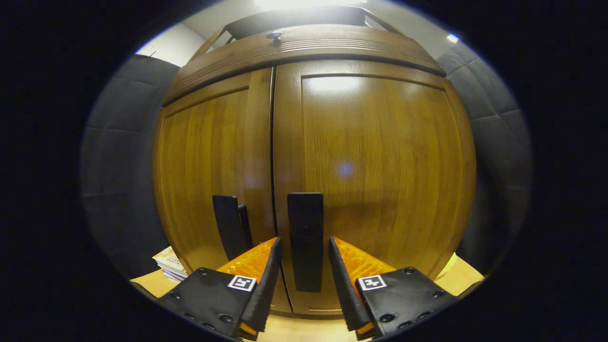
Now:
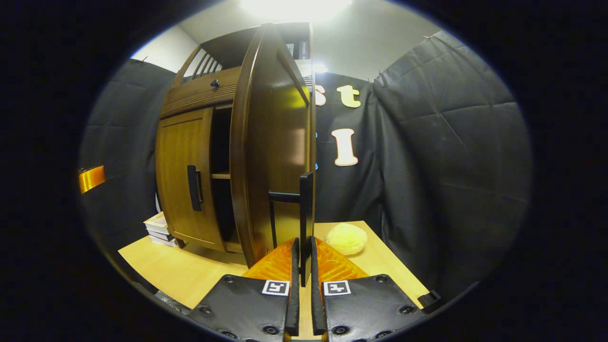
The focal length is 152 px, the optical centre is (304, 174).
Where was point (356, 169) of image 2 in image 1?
hidden
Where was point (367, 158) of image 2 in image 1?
hidden
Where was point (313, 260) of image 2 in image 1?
on the gripper
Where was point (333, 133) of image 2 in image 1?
hidden
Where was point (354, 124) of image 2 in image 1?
hidden
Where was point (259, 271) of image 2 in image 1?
on the gripper
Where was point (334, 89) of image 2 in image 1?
hidden
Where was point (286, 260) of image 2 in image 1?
on the gripper
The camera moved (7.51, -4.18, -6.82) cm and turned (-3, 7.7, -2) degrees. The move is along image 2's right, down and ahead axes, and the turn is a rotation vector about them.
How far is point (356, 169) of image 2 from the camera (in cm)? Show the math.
Match in image 1: hidden, so can't triangulate
Estimated depth ≈ 115.4 cm
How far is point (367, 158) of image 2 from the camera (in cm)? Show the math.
Match in image 1: hidden, so can't triangulate
Estimated depth ≈ 114.4 cm
